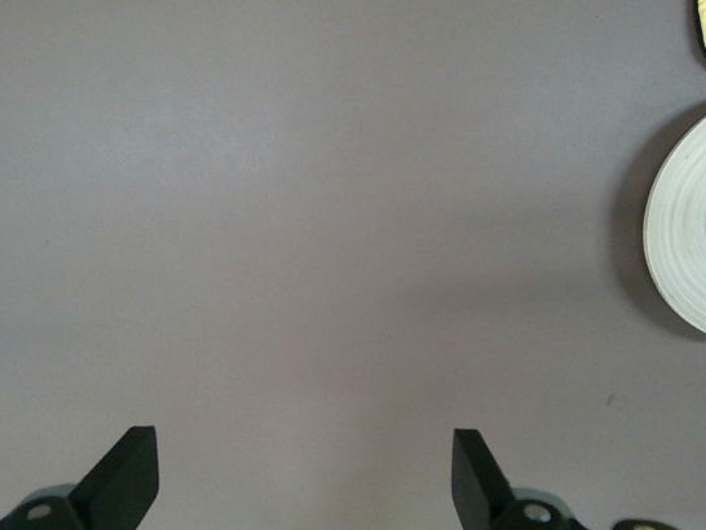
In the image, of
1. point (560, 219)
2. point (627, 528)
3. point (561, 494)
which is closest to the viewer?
point (627, 528)

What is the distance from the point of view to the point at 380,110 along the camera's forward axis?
59.5cm

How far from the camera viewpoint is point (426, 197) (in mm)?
613

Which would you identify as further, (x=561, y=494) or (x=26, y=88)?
(x=561, y=494)

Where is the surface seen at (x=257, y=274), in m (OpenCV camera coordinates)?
(-0.120, 0.012, 0.631)

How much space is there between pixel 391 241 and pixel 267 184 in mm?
167

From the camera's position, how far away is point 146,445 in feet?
0.462

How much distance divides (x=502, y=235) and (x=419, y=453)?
1.016ft

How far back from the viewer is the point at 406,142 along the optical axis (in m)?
0.601

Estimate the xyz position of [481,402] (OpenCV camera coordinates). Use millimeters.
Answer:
(169, 181, 663)

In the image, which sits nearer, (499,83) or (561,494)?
(499,83)

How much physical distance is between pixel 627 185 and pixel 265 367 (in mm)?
503

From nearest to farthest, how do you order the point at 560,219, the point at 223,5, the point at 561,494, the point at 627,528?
the point at 627,528 → the point at 223,5 → the point at 560,219 → the point at 561,494

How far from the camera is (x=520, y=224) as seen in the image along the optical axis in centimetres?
62.0

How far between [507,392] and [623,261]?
219mm

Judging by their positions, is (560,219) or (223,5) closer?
(223,5)

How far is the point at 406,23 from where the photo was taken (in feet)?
1.892

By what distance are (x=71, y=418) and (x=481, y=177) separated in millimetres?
630

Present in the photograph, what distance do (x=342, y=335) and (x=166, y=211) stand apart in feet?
0.889

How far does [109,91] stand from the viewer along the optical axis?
0.590 meters

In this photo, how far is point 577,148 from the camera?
0.603 metres

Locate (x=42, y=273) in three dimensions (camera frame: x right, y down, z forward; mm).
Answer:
(-403, 11, 632)

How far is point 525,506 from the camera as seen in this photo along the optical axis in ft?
0.358
